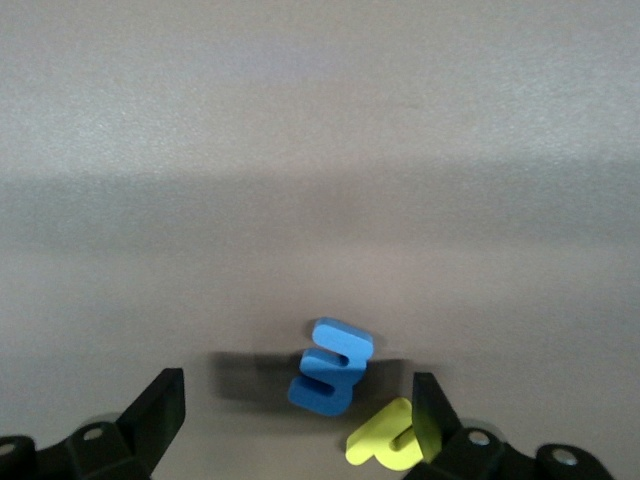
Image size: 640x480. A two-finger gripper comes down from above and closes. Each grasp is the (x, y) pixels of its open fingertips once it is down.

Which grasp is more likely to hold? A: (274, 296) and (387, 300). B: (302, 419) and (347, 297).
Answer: B

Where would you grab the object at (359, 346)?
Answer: [[276, 341], [385, 385]]

